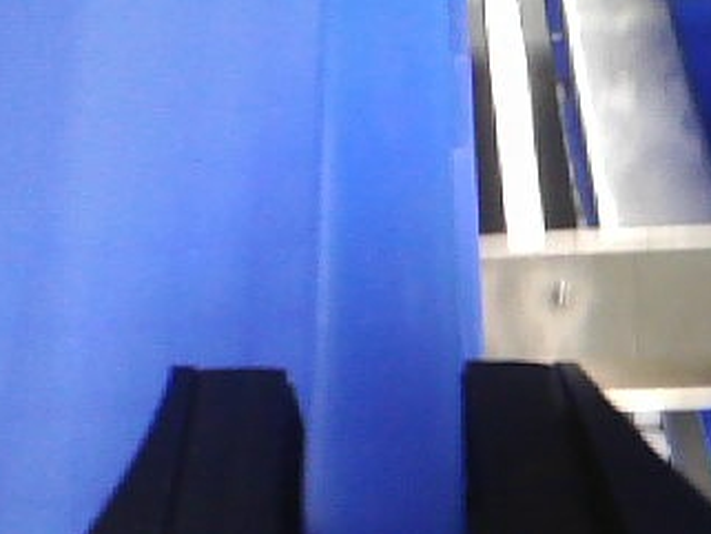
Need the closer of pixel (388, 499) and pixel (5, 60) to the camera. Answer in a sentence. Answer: Of pixel (5, 60) and pixel (388, 499), the one nearer the lens is pixel (388, 499).
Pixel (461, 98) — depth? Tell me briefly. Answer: The camera is separated from pixel (461, 98) by 125 millimeters.
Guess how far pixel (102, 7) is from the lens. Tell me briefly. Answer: The depth at pixel (102, 7) is 311 millimeters.
